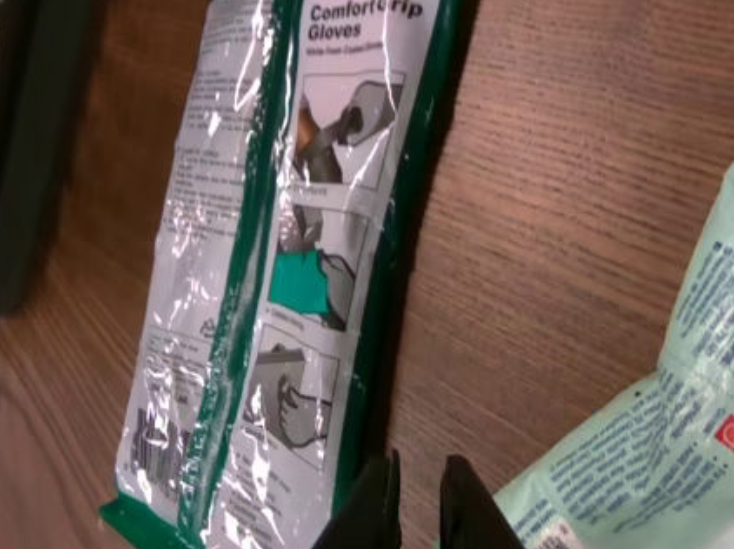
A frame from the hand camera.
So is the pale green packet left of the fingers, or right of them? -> Right
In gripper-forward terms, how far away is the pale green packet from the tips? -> 1.5 cm
